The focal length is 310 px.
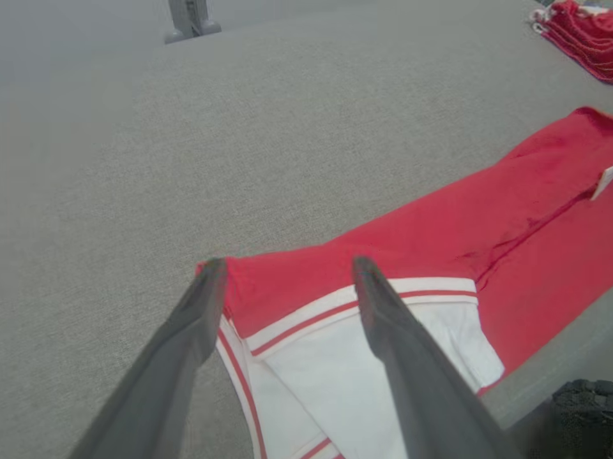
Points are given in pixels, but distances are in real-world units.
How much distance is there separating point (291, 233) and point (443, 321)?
0.119 meters

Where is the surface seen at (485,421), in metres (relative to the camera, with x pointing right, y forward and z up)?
(0.031, 0.054, -0.033)

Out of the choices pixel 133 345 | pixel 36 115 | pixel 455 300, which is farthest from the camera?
pixel 36 115

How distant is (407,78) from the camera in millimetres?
336

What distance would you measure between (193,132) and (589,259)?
0.349 metres

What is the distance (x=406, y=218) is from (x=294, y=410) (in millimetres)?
150

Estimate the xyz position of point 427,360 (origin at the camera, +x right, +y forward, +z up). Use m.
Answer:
(0.025, 0.066, -0.027)

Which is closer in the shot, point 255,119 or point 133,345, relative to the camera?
point 133,345

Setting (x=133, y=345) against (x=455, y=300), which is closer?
(x=133, y=345)

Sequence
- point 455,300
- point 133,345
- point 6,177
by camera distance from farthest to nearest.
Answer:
point 6,177 > point 455,300 > point 133,345

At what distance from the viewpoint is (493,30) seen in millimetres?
416

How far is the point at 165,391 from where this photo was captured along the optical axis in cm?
6.1

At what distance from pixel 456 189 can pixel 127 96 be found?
31.8 centimetres

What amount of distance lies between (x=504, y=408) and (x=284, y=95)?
1.010 ft

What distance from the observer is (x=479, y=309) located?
227mm

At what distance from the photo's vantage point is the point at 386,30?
389 mm

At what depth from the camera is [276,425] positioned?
186mm

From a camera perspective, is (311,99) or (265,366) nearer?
(265,366)

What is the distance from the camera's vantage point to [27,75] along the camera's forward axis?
514 millimetres

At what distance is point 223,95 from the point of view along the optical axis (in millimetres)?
304

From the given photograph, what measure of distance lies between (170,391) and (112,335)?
168mm

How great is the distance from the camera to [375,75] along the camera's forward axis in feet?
1.096

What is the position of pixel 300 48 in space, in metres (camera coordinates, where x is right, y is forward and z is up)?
(-0.007, 0.355, 0.209)
